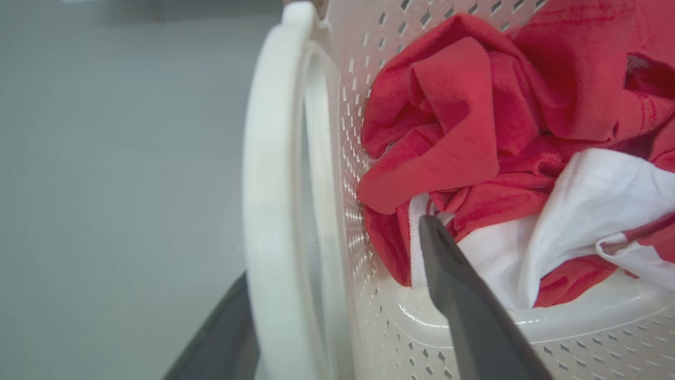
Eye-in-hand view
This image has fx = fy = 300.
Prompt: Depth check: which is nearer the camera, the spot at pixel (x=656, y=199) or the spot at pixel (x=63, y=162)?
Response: spot at pixel (x=656, y=199)

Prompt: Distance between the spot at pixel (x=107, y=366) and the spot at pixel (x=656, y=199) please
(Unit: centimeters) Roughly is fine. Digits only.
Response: 34

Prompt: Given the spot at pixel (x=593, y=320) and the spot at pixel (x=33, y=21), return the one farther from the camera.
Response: spot at pixel (x=33, y=21)

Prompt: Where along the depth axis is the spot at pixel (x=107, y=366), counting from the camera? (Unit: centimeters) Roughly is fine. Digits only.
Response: 21

